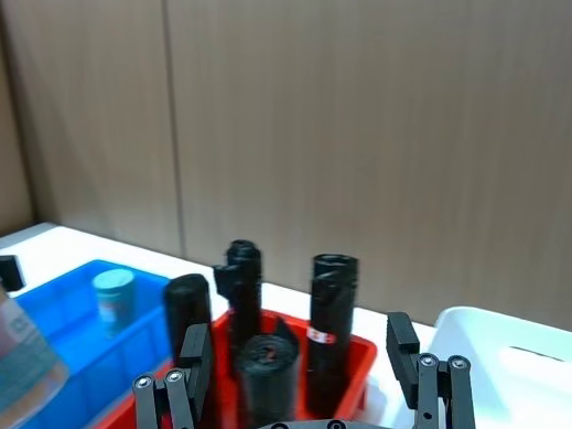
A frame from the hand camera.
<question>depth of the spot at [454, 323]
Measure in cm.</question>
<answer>Approximately 43.2 cm</answer>
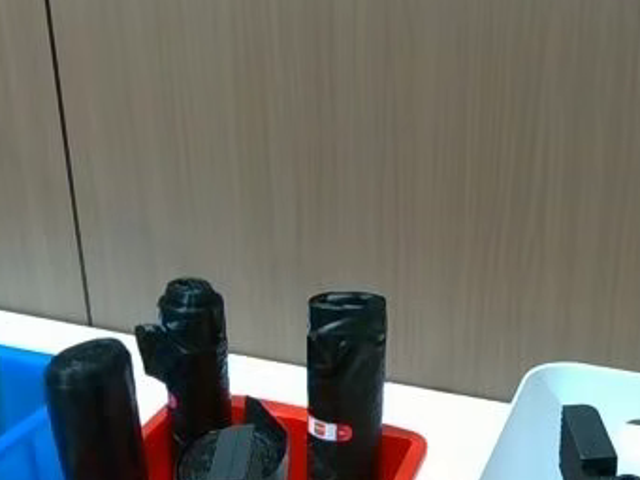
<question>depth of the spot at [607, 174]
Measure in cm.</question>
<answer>Approximately 52.8 cm</answer>
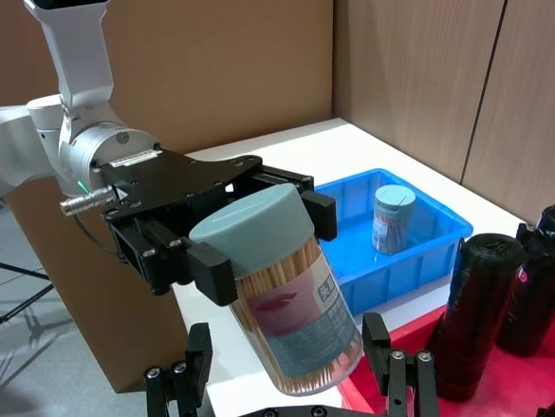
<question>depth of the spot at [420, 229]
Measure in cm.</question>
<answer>Approximately 49.9 cm</answer>
